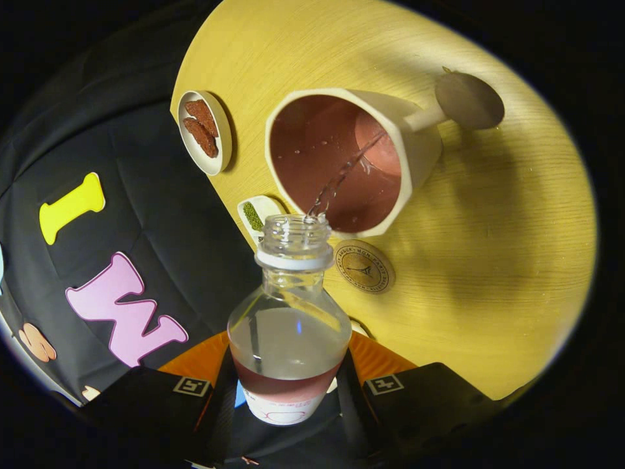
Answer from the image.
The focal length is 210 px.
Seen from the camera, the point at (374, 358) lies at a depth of 8.9 cm.
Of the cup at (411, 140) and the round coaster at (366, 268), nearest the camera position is the cup.
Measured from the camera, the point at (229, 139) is 28.4 cm away.
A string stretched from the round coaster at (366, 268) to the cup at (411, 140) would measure 21.9 cm.
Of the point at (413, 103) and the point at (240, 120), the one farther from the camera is the point at (240, 120).
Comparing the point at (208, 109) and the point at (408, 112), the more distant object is the point at (208, 109).
